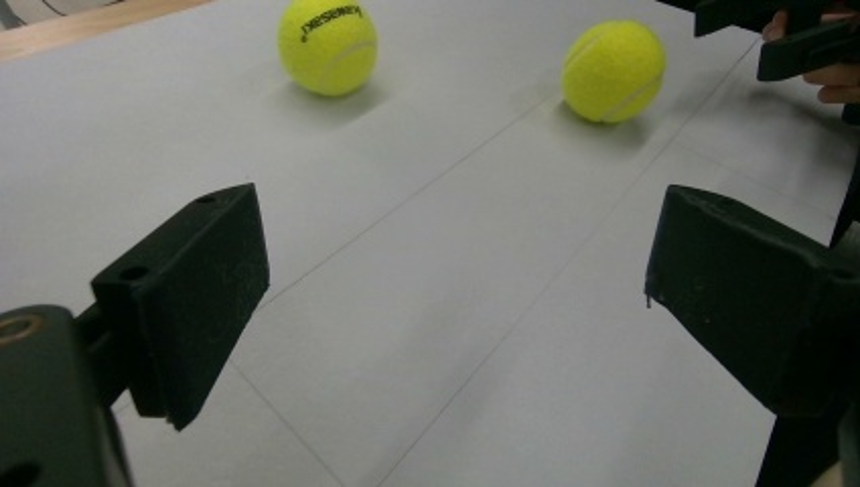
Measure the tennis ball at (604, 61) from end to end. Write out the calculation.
Real size ≈ 6.4 cm
Endpoints: (580, 38), (648, 105)
Apparent size = sqrt((648 - 580)^2 + (105 - 38)^2) = 95 px
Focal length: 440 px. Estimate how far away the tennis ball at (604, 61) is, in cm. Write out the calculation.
Distance from the camera = focal length * real size / apparent size = 440 * 6.4 / 95 = 29.6 cm
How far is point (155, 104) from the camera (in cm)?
29.3
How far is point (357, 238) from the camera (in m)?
0.23
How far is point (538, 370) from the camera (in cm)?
19.3
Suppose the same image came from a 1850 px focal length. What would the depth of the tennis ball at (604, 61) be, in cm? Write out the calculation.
Distance from the camera = focal length * real size / apparent size = 1850 * 6.4 / 95 = 124.6 cm
